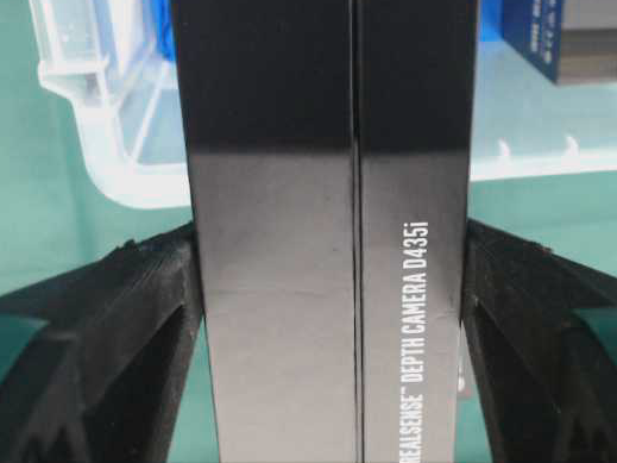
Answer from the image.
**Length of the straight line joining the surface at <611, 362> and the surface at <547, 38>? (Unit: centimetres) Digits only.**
30.5

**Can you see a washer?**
no

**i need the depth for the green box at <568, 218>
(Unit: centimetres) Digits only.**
no green box visible

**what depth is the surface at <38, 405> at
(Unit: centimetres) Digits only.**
9.1

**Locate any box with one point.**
<333, 226>

